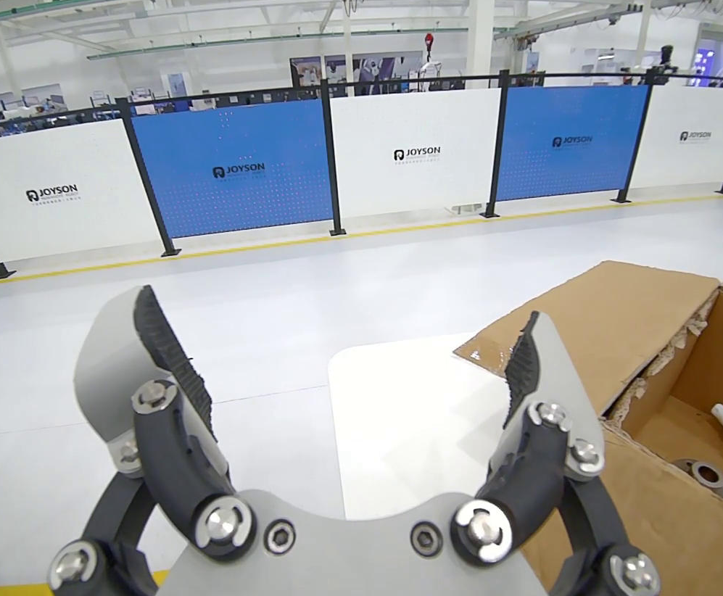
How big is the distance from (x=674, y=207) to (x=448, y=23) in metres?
8.048

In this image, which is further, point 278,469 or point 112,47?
point 112,47

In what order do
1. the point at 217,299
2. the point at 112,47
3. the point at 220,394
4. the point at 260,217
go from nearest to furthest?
the point at 220,394, the point at 217,299, the point at 260,217, the point at 112,47

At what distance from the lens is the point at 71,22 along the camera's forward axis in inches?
265.39

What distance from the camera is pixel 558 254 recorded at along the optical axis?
2394 mm

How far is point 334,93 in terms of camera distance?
2.576 meters

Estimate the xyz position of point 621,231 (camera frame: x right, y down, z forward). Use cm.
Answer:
(205.2, -52.3, 271.8)

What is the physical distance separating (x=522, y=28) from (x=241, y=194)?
9.756 m

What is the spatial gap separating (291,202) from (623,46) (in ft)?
36.344

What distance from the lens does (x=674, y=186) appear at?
11.931 feet

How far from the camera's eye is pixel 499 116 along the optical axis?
9.110ft

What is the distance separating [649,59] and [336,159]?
1102.5 cm

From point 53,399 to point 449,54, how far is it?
10.608 meters

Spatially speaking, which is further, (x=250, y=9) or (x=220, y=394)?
(x=250, y=9)

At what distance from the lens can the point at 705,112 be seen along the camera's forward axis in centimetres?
307.6

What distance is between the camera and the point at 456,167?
2891mm

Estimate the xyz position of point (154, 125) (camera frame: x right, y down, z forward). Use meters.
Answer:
(-1.477, -1.234, 2.352)

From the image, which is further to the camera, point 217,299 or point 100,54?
point 100,54

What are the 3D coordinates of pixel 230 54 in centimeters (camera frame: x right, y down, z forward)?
(-321.2, -600.2, 817.2)

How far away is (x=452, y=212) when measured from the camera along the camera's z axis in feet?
10.675

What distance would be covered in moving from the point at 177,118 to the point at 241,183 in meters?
0.606

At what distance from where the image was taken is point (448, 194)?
2980mm

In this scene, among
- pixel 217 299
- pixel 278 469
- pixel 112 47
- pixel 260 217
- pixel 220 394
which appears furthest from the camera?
pixel 112 47
